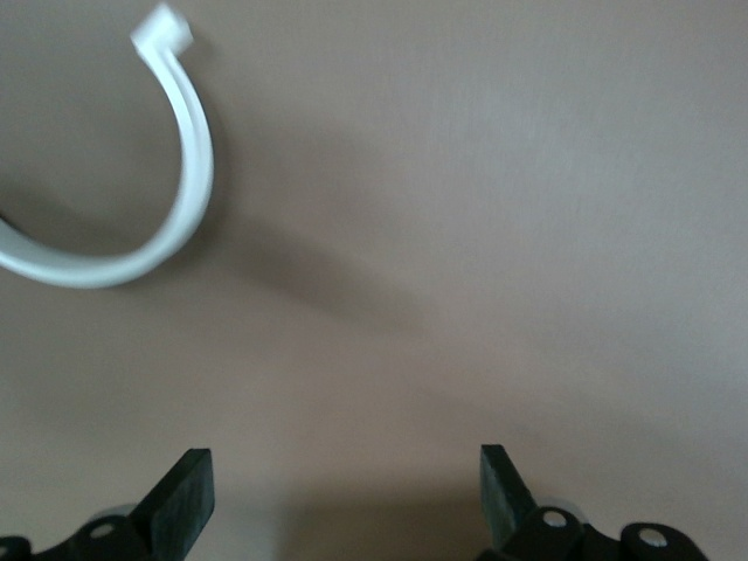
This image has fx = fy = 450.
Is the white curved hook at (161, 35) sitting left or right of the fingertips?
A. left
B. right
A

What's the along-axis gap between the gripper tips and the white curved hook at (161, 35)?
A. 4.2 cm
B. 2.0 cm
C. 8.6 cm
C

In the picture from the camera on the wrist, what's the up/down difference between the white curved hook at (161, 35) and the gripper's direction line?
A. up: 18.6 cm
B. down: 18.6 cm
A

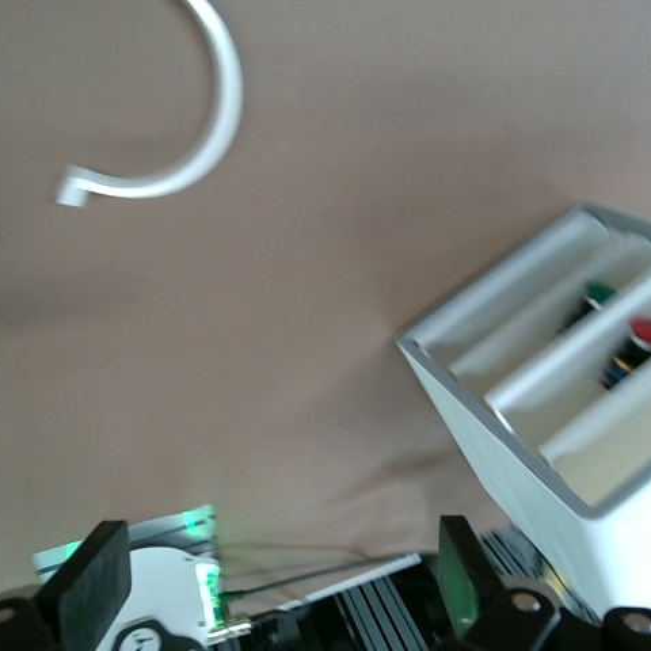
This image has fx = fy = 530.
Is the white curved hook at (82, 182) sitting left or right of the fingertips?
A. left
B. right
A

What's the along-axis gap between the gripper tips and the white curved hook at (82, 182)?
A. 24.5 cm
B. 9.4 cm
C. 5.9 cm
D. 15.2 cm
A

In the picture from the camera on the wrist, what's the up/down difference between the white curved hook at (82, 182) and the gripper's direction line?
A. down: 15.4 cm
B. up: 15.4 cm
B

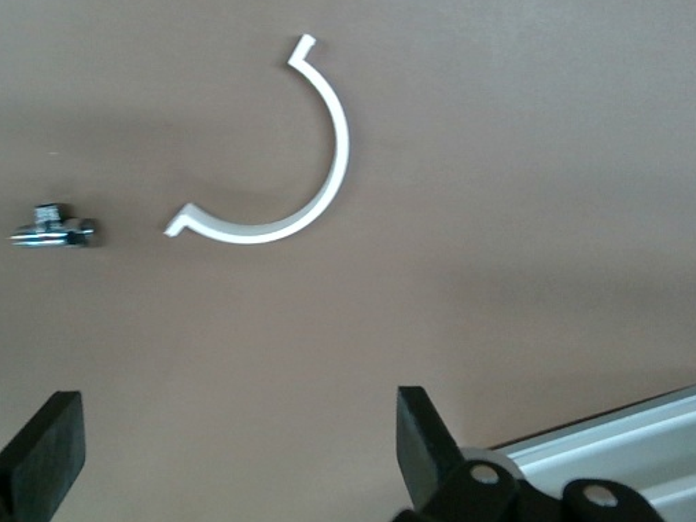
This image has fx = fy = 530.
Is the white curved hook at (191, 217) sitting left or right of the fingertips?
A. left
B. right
A

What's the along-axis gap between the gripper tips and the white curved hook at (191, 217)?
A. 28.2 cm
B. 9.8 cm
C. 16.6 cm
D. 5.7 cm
A

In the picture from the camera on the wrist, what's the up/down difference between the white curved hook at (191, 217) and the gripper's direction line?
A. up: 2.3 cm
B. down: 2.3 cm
A

